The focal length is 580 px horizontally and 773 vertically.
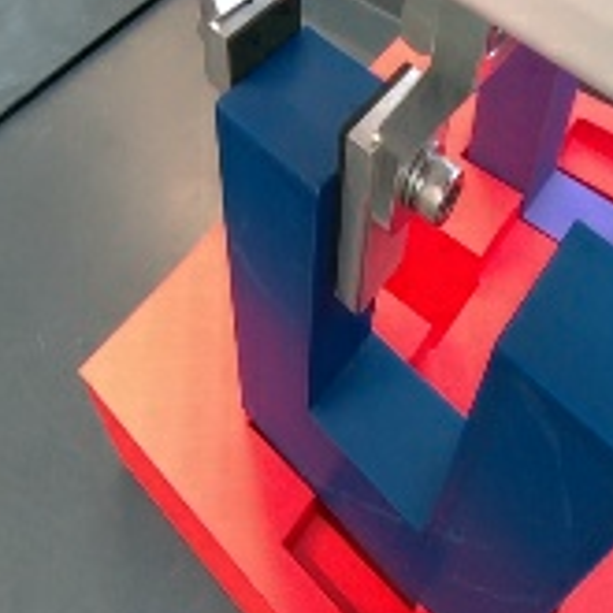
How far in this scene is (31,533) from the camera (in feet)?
0.796

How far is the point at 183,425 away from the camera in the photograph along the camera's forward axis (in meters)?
0.204

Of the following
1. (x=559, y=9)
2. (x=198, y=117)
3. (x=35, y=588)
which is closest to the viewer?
(x=559, y=9)

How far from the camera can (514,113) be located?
23.8 cm

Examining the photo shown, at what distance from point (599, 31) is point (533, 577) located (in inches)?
3.76

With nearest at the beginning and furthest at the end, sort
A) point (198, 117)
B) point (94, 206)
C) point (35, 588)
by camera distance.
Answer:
point (35, 588) < point (94, 206) < point (198, 117)

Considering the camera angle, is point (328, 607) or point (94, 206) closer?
point (328, 607)

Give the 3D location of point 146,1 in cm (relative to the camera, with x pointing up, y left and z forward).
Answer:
(17.2, 12.1, 43.8)

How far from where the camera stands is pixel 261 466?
0.643ft

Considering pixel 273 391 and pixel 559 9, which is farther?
pixel 273 391

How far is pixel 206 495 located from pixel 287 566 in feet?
0.109

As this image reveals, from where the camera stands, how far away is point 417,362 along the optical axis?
223 mm

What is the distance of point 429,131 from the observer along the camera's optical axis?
116 mm

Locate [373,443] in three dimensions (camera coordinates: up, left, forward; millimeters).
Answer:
(-31, -20, 171)

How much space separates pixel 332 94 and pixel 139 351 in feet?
0.398

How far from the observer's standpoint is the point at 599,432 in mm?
98

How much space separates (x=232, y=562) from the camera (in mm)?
183

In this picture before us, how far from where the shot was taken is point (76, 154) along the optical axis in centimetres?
36.3

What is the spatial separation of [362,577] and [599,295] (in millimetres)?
108

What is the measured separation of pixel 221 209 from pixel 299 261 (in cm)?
20.3

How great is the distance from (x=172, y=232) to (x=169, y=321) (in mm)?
107

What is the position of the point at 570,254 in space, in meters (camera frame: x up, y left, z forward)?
(0.007, -0.051, 0.115)

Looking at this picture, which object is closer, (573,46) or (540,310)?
(573,46)
